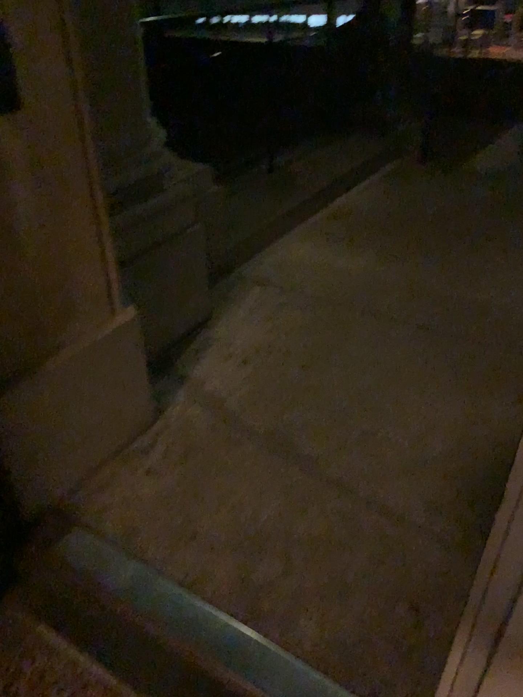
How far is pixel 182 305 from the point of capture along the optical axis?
8.38 feet

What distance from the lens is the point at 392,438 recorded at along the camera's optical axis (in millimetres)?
2066

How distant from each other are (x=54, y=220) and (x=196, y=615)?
1.09m

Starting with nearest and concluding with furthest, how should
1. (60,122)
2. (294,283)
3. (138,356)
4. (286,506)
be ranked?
(60,122)
(286,506)
(138,356)
(294,283)

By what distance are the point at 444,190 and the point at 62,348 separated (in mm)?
3439

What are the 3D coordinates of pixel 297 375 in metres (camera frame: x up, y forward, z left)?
(-0.14, 2.38, -0.15)

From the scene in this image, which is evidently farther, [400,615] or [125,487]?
[125,487]

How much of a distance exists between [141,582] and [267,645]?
1.26 ft

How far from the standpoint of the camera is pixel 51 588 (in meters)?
1.56

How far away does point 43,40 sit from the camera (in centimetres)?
136

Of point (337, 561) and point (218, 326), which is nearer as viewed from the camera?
point (337, 561)

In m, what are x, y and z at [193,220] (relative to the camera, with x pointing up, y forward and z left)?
(0.54, 2.59, 0.30)

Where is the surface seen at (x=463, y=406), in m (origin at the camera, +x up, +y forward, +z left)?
(-0.25, 2.21, -0.77)

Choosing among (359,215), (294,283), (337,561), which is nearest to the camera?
(337,561)

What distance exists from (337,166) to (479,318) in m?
2.08

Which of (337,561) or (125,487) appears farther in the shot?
(125,487)

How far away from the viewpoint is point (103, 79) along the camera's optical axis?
199 centimetres

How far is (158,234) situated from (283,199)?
1633mm

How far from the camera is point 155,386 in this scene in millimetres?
2324

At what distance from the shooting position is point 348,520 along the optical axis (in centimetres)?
176

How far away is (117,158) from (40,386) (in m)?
0.93

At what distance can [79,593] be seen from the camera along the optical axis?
1.54m

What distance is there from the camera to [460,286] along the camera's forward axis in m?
3.02
